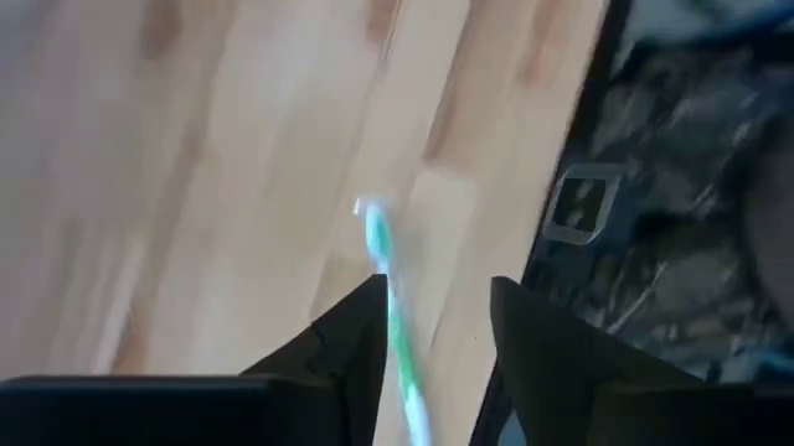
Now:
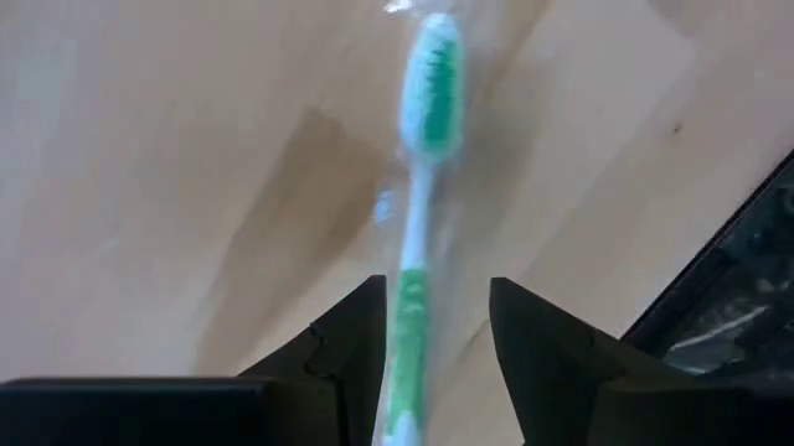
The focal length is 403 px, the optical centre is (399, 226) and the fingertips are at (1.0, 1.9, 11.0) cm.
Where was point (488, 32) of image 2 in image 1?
[392, 203]
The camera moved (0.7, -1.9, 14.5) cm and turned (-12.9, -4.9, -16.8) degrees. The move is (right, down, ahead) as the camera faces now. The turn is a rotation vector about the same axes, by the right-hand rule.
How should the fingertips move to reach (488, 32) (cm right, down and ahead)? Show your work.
Same point in image 1: (392, 203)
Lens distortion: small
Without the rotation = (392, 203) rotated by (12.9, 4.9, 16.8) degrees = (447, 114)
Parallax in y = 114 - 32 = 82 px
Pixels from centre = 114 - 226 = -112 px
Depth = (focal length · move down - pixels from centre · move ahead) / parallax = (403 · (-1.9) - (-112) · 14.5) / 82 = (-765.7 - (-1624)) / 82 = 858.3 / 82 = 10.5 cm
Right of the camera = (x - centre x) · depth / focal length = (488 - 399) · 10.5 / 403 = 2.3 cm
Down from the camera = (y - centre y) · depth / focal length = (32 - 226) · 10.5 / 403 = -5.1 cm
From the fingertips = (right, down, depth) - fingertips = (2.3, -5.1, 10.5) - (1.0, 1.9, 11.0) = (1.3, -7.0, -0.5) cm
Between the fingers? no
